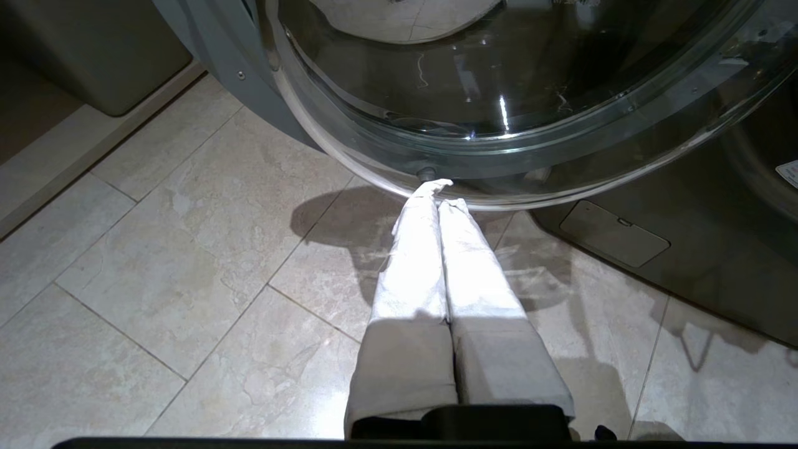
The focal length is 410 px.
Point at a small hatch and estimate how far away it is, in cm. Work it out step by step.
Position in the image: (613, 234)
Edge pixels: (567, 215), (653, 257)
Span in pixels = √((653 - 567)² + (257 - 215)²) = 96 px
Real span ≈ 16.0 cm
Distance from the camera = focal length × real span / span in pixels = 410 × 16.0 / 96 = 68.3 cm
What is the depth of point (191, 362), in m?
0.690
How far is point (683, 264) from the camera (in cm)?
68.2
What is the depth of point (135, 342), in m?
0.703
